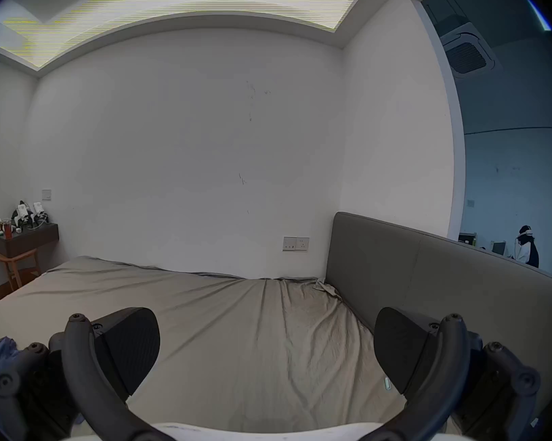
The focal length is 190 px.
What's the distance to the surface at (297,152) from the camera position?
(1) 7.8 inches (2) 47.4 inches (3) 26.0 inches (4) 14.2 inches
(2)
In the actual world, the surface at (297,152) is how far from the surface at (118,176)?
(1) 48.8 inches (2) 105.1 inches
(1)
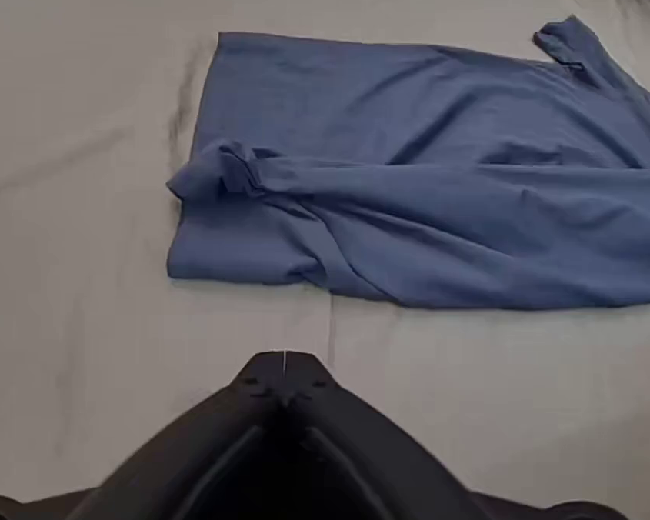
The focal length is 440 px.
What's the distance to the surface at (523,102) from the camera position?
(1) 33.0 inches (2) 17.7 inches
(2)
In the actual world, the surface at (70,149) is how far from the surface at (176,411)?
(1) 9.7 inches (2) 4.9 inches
(1)
